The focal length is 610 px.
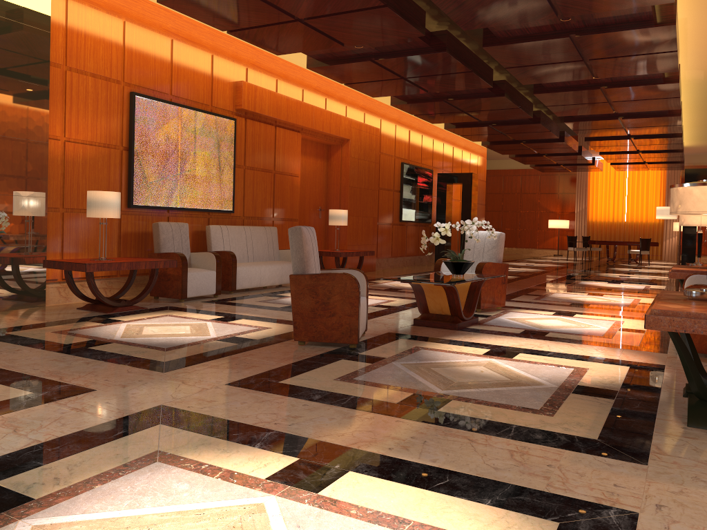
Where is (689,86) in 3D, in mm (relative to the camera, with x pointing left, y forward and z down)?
(-7182, 13080, -3293)

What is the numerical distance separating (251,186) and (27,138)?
386 centimetres

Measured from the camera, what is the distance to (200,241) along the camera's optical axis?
8875mm

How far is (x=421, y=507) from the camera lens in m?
2.13

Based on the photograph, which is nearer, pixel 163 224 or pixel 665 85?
pixel 163 224

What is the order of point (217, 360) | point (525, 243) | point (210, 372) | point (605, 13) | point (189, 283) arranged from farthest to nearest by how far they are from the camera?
point (525, 243)
point (189, 283)
point (605, 13)
point (217, 360)
point (210, 372)

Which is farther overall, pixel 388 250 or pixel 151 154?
pixel 388 250

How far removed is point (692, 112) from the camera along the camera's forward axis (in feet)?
51.6

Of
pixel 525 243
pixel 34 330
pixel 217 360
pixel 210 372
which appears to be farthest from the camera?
pixel 525 243

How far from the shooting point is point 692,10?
868 cm

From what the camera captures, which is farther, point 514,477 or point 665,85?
point 665,85

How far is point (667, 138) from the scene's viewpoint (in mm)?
14461

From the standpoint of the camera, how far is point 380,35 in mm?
7357

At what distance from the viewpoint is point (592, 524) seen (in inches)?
80.4

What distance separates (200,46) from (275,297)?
3.78 metres

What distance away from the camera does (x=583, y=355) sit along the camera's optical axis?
4.88 metres

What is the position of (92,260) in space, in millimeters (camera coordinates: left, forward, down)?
(2753, 6462, 211)

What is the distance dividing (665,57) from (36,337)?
791 centimetres

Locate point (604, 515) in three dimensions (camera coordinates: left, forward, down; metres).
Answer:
(-0.87, 2.11, 0.95)

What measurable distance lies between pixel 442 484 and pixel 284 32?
20.3 ft

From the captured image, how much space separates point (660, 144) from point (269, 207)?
10.7 m

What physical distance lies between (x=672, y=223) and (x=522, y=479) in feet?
81.2

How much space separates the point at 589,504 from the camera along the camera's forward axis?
219 cm
